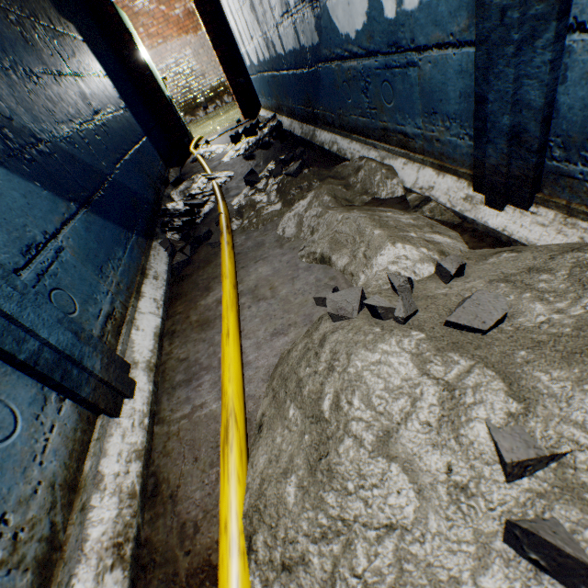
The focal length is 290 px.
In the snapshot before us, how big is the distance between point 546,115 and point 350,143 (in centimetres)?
151

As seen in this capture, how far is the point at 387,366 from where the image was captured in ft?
2.59

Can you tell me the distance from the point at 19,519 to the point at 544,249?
160 cm

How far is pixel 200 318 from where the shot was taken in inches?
59.7

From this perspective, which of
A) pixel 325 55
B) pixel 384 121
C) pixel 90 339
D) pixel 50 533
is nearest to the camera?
pixel 50 533

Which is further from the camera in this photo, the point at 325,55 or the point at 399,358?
the point at 325,55

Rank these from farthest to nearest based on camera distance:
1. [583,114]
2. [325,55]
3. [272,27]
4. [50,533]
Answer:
[272,27] > [325,55] > [583,114] > [50,533]

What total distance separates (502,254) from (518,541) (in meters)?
0.85

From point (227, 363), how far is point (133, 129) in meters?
3.44

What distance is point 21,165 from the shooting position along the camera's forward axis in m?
1.27

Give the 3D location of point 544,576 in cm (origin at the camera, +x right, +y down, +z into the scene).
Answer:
(39, 44, 46)

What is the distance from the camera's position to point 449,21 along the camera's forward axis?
1.01m

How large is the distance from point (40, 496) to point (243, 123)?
5.89m

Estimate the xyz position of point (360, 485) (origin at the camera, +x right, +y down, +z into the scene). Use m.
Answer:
(0.15, 0.43, 0.67)

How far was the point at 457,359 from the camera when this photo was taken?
0.77 m

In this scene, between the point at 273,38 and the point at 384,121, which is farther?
the point at 273,38

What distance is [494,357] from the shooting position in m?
0.76

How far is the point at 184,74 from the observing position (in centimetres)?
862

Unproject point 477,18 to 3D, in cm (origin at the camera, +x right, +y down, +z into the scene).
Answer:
(55, -83, 88)

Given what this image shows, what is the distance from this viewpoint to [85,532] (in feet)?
2.56

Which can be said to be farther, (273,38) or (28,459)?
(273,38)

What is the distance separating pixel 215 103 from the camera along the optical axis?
9125 mm

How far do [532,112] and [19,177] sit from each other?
1.87 metres
